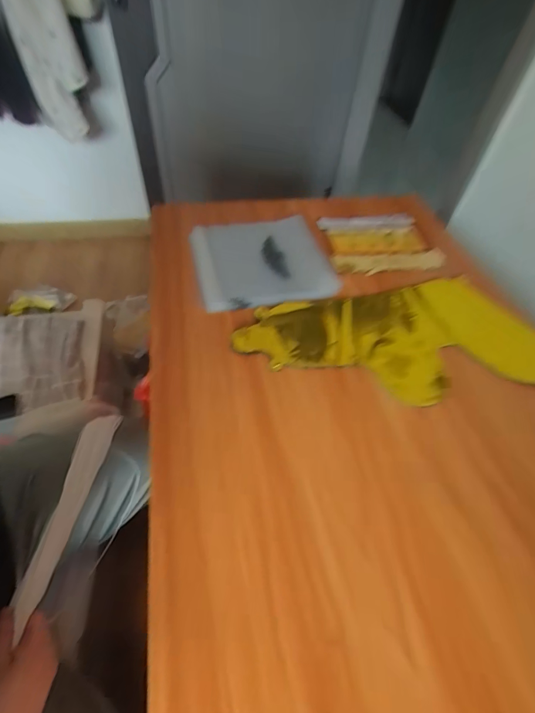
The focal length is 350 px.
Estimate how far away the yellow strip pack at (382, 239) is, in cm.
62.7
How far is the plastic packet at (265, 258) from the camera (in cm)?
56.9
